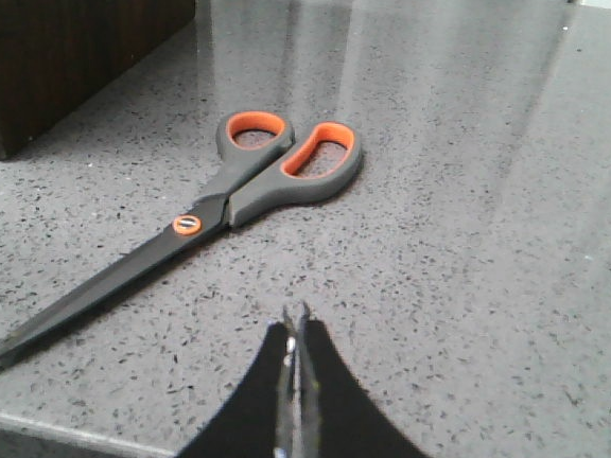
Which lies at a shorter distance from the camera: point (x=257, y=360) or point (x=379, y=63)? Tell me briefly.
I'd say point (x=257, y=360).
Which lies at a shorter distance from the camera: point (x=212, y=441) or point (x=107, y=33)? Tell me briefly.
I'd say point (x=212, y=441).
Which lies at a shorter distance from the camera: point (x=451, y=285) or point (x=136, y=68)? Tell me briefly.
I'd say point (x=451, y=285).
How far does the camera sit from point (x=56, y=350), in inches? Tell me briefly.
Around 6.3 in.
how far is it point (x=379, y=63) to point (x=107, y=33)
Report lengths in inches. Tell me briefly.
Approximately 7.8 in.
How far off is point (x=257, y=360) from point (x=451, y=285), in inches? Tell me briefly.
Looks like 4.9 in.
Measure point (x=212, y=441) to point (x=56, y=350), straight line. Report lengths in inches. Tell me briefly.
About 4.3 in.
